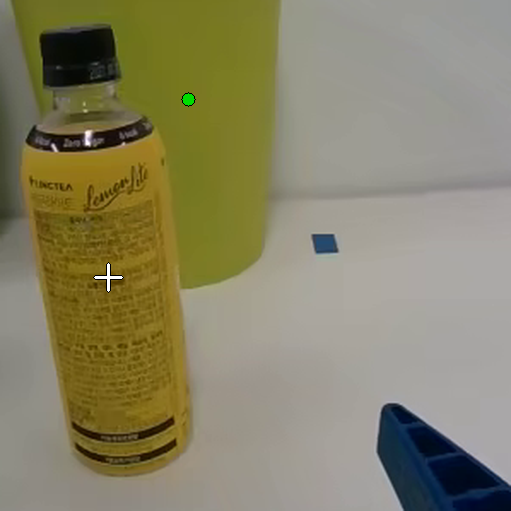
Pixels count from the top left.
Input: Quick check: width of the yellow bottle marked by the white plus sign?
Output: around 6.2cm
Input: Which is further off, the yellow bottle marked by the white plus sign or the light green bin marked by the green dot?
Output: the light green bin
